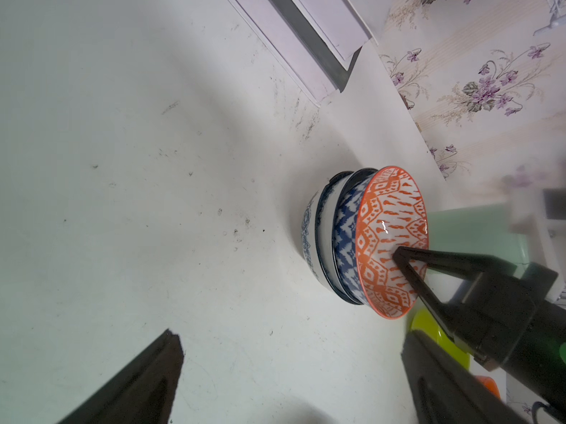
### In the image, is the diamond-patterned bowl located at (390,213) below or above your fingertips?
above

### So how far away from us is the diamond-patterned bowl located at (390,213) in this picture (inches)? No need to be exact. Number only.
10

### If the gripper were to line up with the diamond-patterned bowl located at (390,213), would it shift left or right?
right

